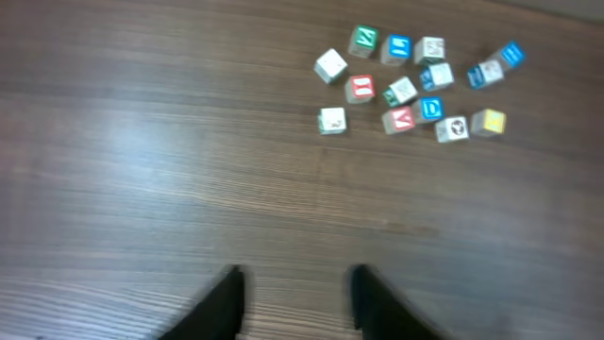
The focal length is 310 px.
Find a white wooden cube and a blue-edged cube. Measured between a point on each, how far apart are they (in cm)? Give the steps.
White wooden cube: at (330, 65), depth ≈ 42.0 cm
Blue-edged cube: at (394, 53), depth ≈ 43.2 cm
Offset in the image plane ≈ 9.5 cm
Depth offset = 43.2 - 42.0 = 1.2 cm
Straight-line distance = sqrt(offset in the image plane^2 + depth offset^2) = sqrt(9.5^2 + 1.2^2) = 9.6 cm
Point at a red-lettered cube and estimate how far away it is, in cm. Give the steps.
Pixel: (360, 90)
Edge pixels: (345, 90), (373, 87)
Apparent size = sqrt((373 - 345)^2 + (90 - 87)^2) = 28 px
Physical size ≈ 3.9 cm
Depth = focal length * physical size / apparent size = 310 * 3.9 / 28 = 43.2 cm
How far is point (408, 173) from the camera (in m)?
0.45
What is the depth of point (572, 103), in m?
0.49
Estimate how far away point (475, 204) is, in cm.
45.4
